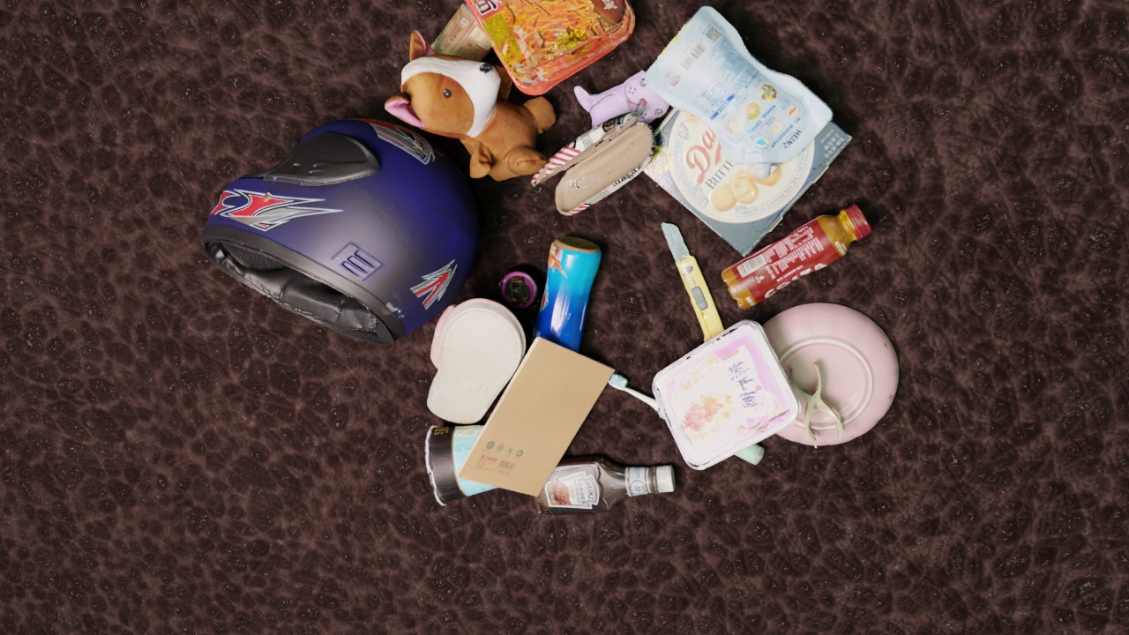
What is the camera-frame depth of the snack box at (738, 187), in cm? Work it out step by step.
Opposite edges: (835, 123), (731, 246)
True size across the line of sight ≈ 19.0 cm
Size in pixels = √((835 − 731)² + (246 − 123)²) = 161 px
Focal length ≈ 810 px
Depth = focal length × true size / size in pixels = 810 × 19.0 / 161 = 95.6 cm
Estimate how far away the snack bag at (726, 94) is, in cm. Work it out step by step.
Opposite edges: (672, 39), (801, 150)
True size across the line of sight ≈ 19.0 cm
Size in pixels = √((801 − 672)² + (150 − 39)²) = 170 px
Depth = focal length × true size / size in pixels = 810 × 19.0 / 170 = 90.5 cm
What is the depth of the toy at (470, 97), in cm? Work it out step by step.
Opposite edges: (389, 97), (545, 163)
True size across the line of sight ≈ 19.6 cm
Size in pixels = √((545 − 389)² + (163 − 97)²) = 169 px
Depth = focal length × true size / size in pixels = 810 × 19.6 / 169 = 93.9 cm
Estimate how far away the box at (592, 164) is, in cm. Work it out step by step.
Opposite edges: (533, 185), (638, 115)
True size across the line of sight ≈ 15.2 cm
Size in pixels = √((638 − 533)² + (185 − 115)²) = 126 px
Depth = focal length × true size / size in pixels = 810 × 15.2 / 126 = 97.7 cm
